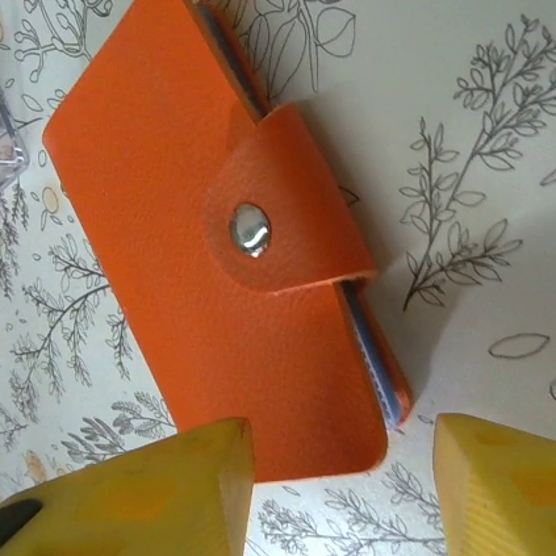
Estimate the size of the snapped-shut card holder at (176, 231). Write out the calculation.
True span ≈ 10.3 cm
Edges: (122, 19), (339, 474)
Span in pixels = √((339 - 122)² + (474 - 19)²) = 504 px
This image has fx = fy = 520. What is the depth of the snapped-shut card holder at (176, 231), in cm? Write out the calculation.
Distance = focal length · true span / span in pixels = 520 · 10.3 / 504 = 10.6 cm
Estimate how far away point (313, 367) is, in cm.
9.9
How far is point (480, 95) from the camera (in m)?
0.085
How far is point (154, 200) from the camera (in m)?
0.114
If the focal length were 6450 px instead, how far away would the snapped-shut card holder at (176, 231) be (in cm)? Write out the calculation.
Distance = focal length · true span / span in pixels = 6450 · 10.3 / 504 = 131.8 cm
